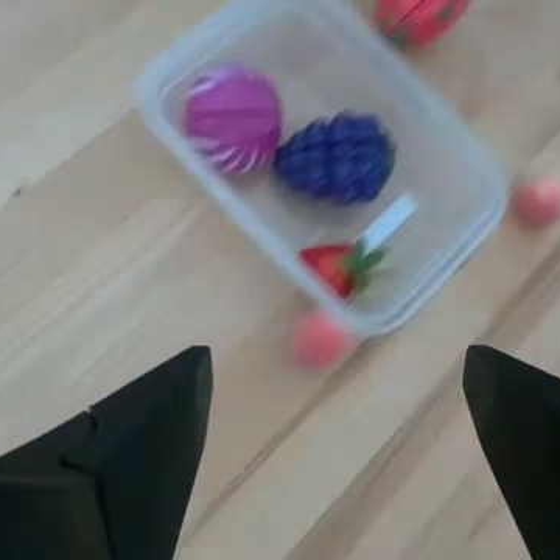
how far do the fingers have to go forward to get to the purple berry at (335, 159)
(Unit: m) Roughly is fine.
0.17 m or so.
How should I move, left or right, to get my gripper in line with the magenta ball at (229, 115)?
Left, judging by the image.
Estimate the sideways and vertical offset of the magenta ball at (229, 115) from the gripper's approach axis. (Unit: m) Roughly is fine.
It's 0.04 m to the left and 0.05 m up.
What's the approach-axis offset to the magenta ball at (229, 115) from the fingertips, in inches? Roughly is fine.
Roughly 6 in ahead of the tips.
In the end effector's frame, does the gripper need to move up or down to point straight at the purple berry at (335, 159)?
It's up.
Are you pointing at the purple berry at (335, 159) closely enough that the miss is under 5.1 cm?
yes
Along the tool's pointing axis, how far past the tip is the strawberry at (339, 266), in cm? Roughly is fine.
Roughly 15 cm.
